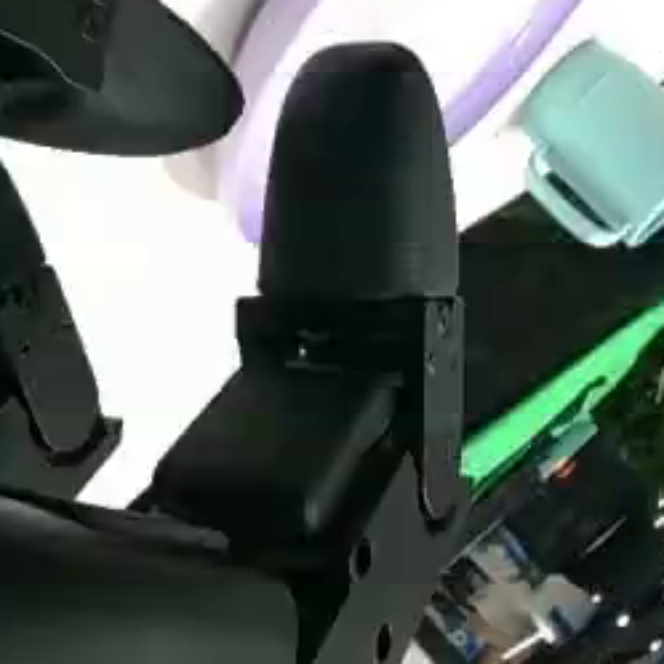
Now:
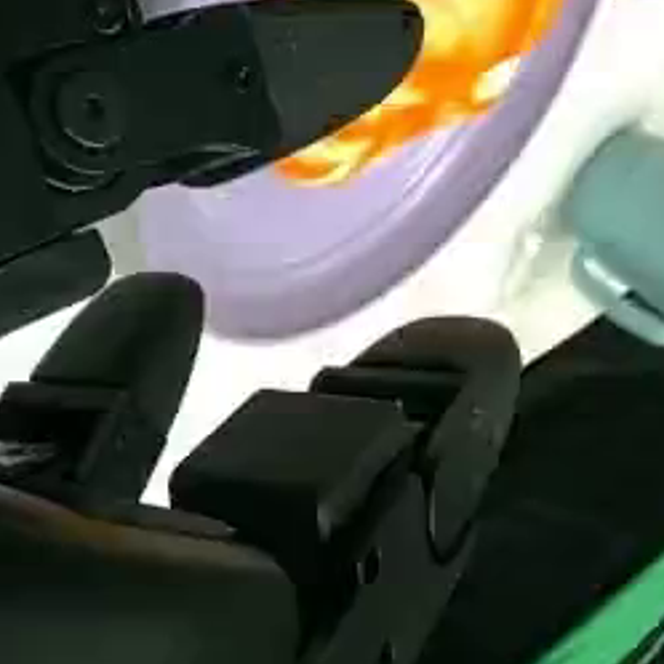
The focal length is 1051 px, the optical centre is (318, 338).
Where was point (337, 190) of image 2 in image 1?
hidden
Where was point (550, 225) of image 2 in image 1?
[508, 120]
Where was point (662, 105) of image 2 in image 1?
[621, 19]
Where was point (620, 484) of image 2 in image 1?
[513, 319]
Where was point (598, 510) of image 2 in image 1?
[491, 342]
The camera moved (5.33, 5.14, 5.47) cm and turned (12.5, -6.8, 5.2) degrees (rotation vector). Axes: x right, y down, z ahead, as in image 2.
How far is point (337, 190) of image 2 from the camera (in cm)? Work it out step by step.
In image 1: hidden, so can't triangulate
Estimated depth ≈ 35.6 cm
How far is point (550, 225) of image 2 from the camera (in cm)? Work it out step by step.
In image 1: (508, 120)
Lens distortion: small
Without the rotation = (508, 120) rotated by (-12.5, 6.8, -5.2) degrees = (624, 328)
Parallax in y = 328 - 225 = 103 px
Pixels from centre = 328 - 338 = -10 px
Depth = (focal length · move down - pixels from centre · move ahead) / parallax = (1051 · 5.14 - (-10) · 5.47) / 103 = (5402.14 - (-54.7)) / 103 = 5456.84 / 103 = 53.0 cm
